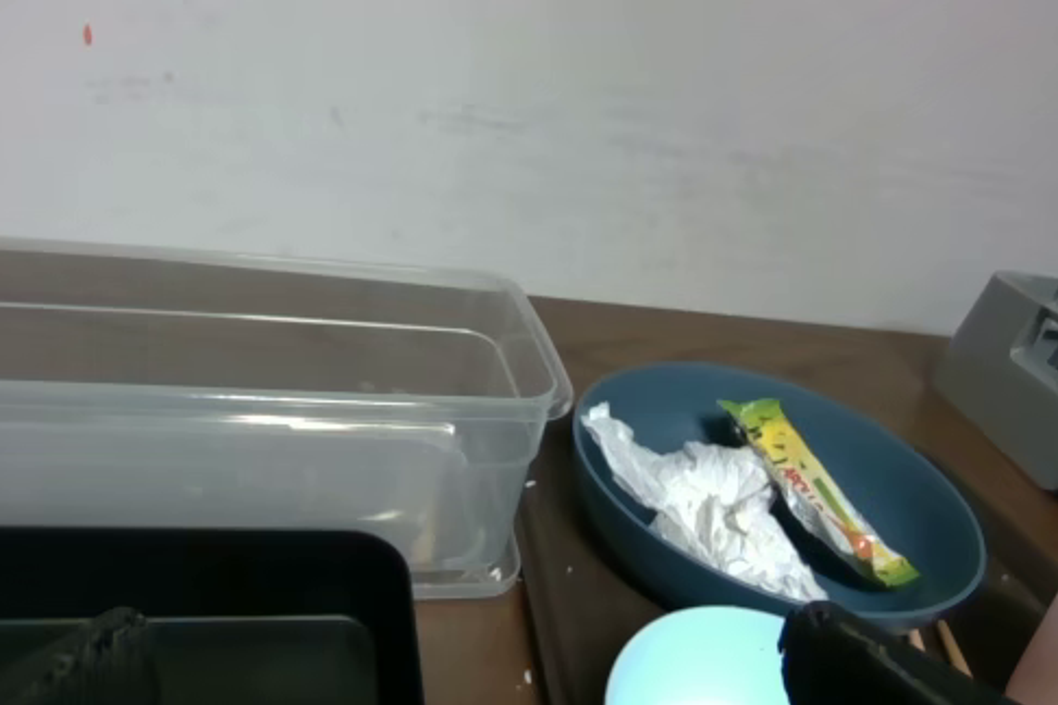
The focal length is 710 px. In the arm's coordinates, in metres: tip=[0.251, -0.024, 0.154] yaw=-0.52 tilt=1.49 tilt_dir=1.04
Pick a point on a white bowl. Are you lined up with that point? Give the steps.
White bowl: pixel (695, 693)
Where the gripper would land, going straight down: below the image
Error right in the image ≈ 0.113 m
Error up in the image ≈ 0.107 m
Image right, in the arm's axes = (cos(yaw), sin(yaw)) = (cos(-0.52), sin(-0.52)) = (0.868, -0.497)
Image up, in the arm's axes = (-sin(yaw), cos(yaw)) = (0.497, 0.868)
Move = error right × image right + error up × image up = 0.113 × (0.868, -0.497) + 0.107 × (0.497, 0.868) = (0.151, 0.037) m
Goal = tip + move = (0.251, -0.024) + (0.151, 0.037) = (0.402, 0.013) m
Distance to move = √(0.151² + 0.037²) = 0.155 m
Lined up (within 0.02 m)? 0.155 ≥ 0.02, so no
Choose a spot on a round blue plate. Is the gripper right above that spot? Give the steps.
Round blue plate: pixel (662, 399)
Where the gripper would land, going straight down: below the image
Error right in the image ≈ 0.142 m
Error up in the image ≈ 0.307 m
Image right, in the arm's axes = (cos(yaw), sin(yaw)) = (cos(-0.52), sin(-0.52)) = (0.868, -0.497)
Image up, in the arm's axes = (-sin(yaw), cos(yaw)) = (0.497, 0.868)
Move = error right × image right + error up × image up = 0.142 × (0.868, -0.497) + 0.307 × (0.497, 0.868) = (0.276, 0.196) m
Goal = tip + move = (0.251, -0.024) + (0.276, 0.196) = (0.527, 0.172) m
Distance to move = √(0.276² + 0.196²) = 0.339 m
Lined up (within 0.02 m)? 0.339 ≥ 0.02, so no
